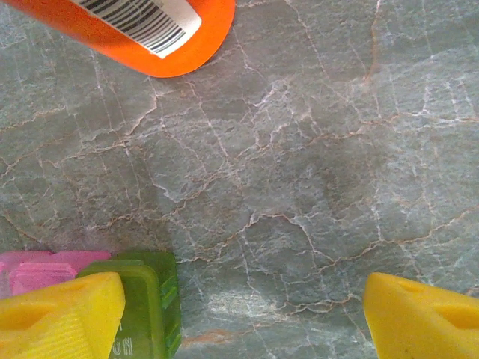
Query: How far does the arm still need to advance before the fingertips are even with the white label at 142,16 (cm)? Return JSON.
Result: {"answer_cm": 0.7}
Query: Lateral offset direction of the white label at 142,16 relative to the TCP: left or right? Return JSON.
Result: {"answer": "left"}
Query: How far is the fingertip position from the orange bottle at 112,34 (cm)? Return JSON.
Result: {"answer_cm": 8.0}
